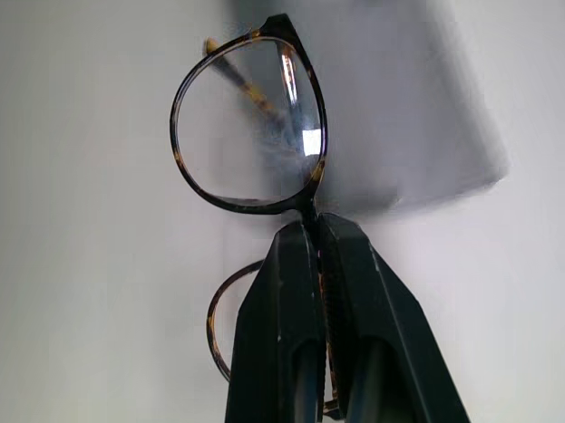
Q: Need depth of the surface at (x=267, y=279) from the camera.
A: Approximately 7 cm.
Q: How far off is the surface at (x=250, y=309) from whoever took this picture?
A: Approximately 7 cm.
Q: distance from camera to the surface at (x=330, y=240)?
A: Approximately 8 cm.
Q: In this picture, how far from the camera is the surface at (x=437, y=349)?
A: Approximately 6 cm.
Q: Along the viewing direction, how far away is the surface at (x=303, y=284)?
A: Approximately 7 cm.
